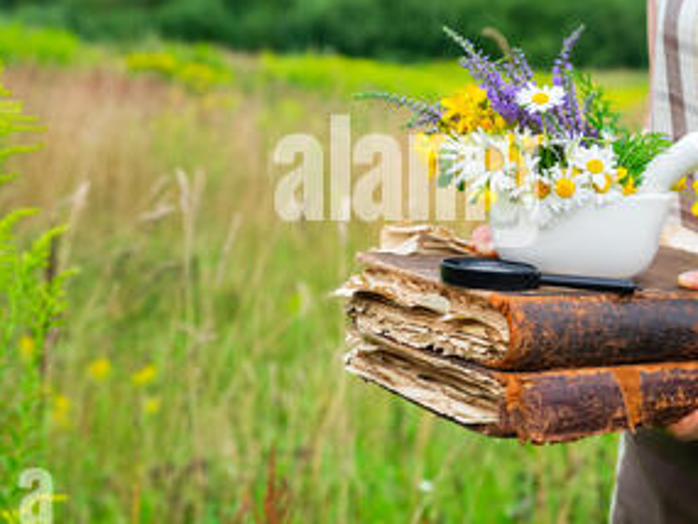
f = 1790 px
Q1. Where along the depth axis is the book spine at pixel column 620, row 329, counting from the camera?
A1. approximately 137.4 centimetres

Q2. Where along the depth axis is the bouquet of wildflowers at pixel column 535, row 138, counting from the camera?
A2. approximately 140.8 centimetres

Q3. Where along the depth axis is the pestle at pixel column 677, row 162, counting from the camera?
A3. approximately 143.6 centimetres

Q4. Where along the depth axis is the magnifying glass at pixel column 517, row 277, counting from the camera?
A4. approximately 135.7 centimetres

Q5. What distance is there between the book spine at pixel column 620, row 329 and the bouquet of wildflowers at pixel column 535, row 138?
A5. approximately 16.4 centimetres

